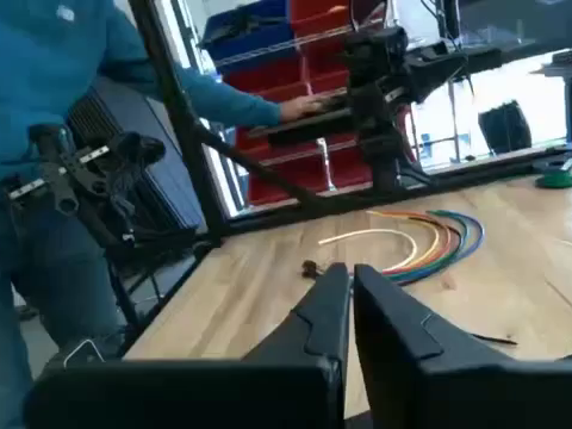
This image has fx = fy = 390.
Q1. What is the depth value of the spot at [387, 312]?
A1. approx. 73 mm

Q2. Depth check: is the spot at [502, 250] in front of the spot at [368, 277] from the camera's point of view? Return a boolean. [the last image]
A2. false

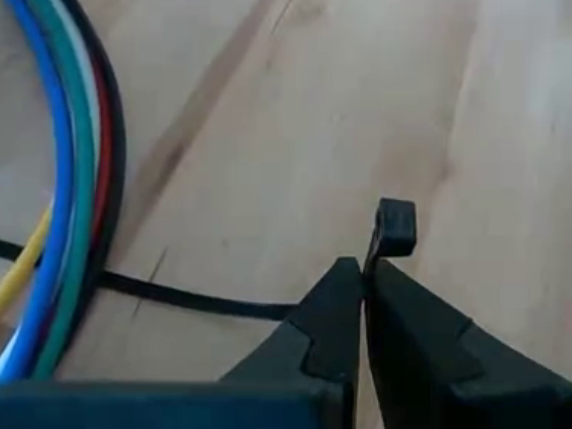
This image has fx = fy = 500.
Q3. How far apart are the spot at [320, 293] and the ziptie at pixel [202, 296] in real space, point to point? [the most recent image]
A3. approx. 75 mm

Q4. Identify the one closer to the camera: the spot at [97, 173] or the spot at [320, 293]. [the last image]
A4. the spot at [320, 293]

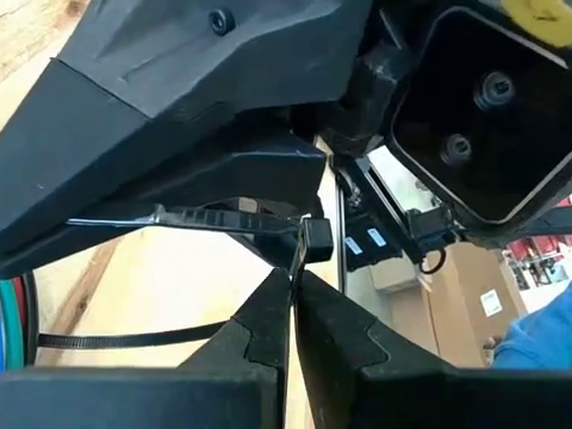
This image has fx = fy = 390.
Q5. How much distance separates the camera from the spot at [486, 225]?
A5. approx. 109 mm

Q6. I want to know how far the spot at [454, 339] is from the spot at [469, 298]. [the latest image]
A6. approx. 377 mm

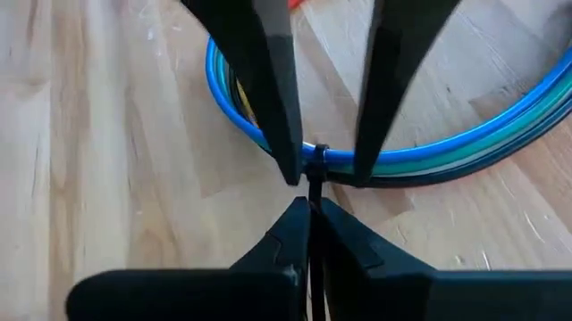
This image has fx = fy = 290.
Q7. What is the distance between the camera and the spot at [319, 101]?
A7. approx. 147 mm

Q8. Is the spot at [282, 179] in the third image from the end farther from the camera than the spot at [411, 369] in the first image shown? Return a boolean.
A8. true

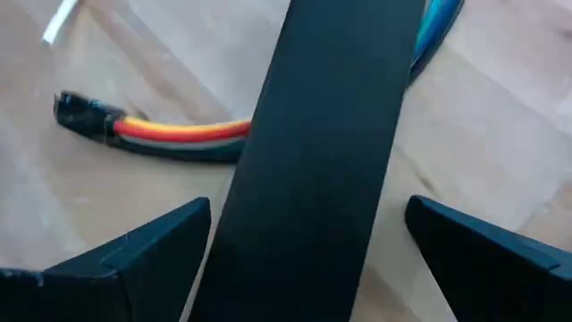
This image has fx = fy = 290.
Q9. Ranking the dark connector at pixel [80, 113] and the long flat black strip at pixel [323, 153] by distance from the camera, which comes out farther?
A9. the dark connector

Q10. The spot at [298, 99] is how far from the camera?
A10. approx. 99 mm

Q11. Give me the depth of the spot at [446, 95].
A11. approx. 112 mm

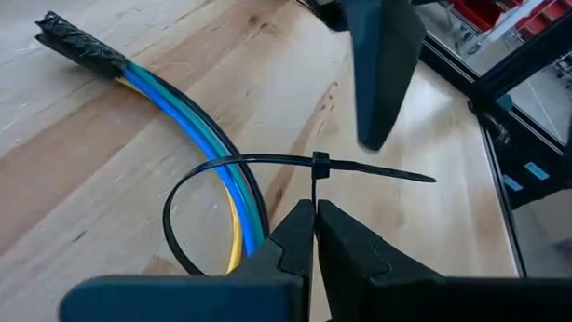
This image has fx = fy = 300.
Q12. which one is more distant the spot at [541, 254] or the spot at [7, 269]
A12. the spot at [541, 254]

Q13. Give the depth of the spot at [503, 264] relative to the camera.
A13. approx. 267 mm

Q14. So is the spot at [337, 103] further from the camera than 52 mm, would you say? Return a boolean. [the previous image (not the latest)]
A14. true

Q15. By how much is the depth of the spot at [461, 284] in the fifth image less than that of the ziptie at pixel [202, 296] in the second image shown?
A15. 72 mm

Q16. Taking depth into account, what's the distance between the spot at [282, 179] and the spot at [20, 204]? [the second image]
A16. approx. 81 mm

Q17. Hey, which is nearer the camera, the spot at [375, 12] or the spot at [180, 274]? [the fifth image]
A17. the spot at [180, 274]

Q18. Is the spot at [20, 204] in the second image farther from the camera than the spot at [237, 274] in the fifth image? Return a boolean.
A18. true

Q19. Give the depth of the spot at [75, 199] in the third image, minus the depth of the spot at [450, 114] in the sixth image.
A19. -340 mm

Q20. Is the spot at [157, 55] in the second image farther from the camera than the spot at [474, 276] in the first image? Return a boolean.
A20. false

